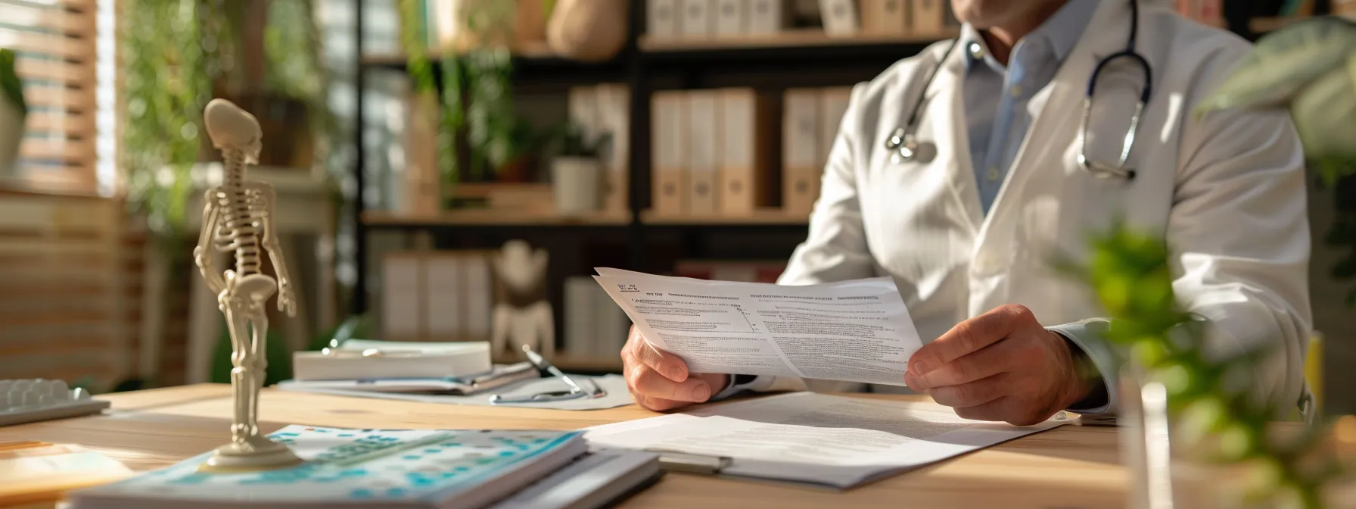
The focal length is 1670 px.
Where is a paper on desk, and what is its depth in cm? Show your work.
Pixel: (813, 437)
Endpoints: (585, 437), (1065, 421)
Span in pixels = √((1065 − 585)² + (437 − 421)²) = 480 px
Real span ≈ 29.9 cm
Depth = focal length × real span ÷ span in pixels = 1670 × 29.9 ÷ 480 = 104.0 cm
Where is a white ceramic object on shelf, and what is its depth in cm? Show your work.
Pixel: (522, 300)
Endpoints: (518, 241), (521, 351)
Span in pixels = √((521 − 518)² + (351 − 241)²) = 110 px
Real span ≈ 15.9 cm
Depth = focal length × real span ÷ span in pixels = 1670 × 15.9 ÷ 110 = 241.4 cm
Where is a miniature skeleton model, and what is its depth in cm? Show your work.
Pixel: (241, 284)
Endpoints: (234, 104), (253, 469)
Span in pixels = √((253 − 234)² + (469 − 104)²) = 365 px
Real span ≈ 19.9 cm
Depth = focal length × real span ÷ span in pixels = 1670 × 19.9 ÷ 365 = 91.0 cm
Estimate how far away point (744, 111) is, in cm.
232.0
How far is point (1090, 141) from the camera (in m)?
1.43
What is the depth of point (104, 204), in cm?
238.5
